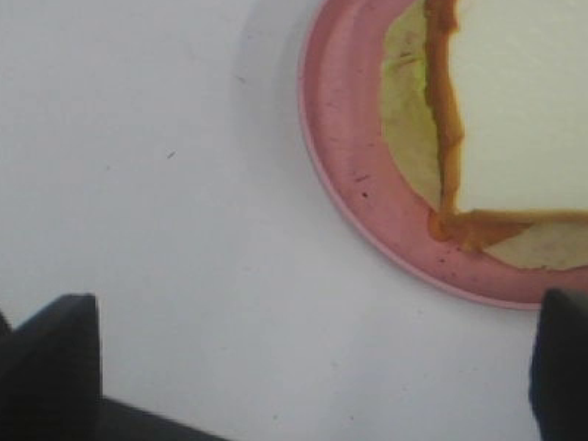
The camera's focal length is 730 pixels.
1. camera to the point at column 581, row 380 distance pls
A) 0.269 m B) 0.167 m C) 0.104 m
C) 0.104 m
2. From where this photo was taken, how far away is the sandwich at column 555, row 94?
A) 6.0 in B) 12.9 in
B) 12.9 in
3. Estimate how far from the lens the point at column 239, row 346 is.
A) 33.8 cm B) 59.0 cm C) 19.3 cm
A) 33.8 cm
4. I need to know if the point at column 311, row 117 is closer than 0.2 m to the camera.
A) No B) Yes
A) No
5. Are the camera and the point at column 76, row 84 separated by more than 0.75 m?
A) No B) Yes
A) No
